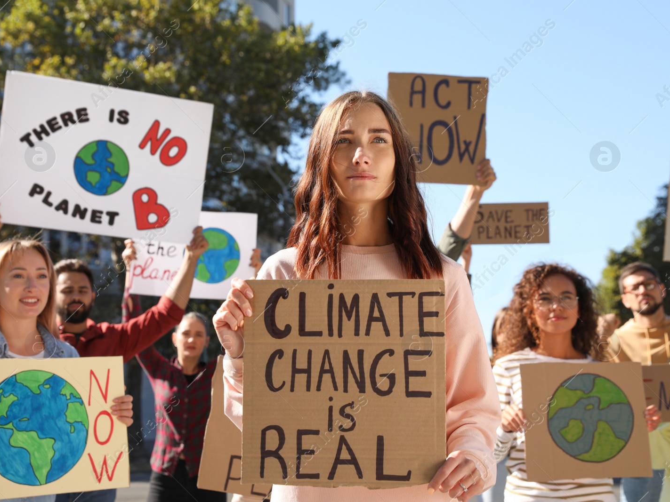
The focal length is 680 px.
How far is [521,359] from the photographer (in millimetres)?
3527

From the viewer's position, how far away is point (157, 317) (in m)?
3.76

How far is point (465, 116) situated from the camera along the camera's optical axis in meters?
4.23

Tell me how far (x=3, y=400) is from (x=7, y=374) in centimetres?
10

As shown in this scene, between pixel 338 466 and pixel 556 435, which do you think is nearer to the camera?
pixel 338 466

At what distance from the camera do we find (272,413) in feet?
5.47

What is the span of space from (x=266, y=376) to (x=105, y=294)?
13.9 metres

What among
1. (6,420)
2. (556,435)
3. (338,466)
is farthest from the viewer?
(556,435)

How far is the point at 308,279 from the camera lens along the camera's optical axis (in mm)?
1734

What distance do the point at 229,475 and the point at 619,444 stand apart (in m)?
1.88

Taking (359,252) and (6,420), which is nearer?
(359,252)

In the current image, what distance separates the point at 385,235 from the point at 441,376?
17.9 inches

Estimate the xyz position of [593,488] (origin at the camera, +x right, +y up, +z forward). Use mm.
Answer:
(1179, -1083, 3133)

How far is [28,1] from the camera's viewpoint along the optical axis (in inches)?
534

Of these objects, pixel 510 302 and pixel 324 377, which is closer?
pixel 324 377

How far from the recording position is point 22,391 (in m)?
2.68

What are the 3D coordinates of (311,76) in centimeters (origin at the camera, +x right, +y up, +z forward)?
(-51, 374, 1464)

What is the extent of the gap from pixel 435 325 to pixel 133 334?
2.49 metres

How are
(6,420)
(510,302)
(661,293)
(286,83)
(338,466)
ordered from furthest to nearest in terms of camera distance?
1. (286,83)
2. (661,293)
3. (510,302)
4. (6,420)
5. (338,466)

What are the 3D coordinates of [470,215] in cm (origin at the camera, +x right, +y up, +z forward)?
(68, 18, 341)

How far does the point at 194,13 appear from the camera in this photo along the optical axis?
45.0ft

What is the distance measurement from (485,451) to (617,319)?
3.66 m

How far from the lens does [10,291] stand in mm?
2991
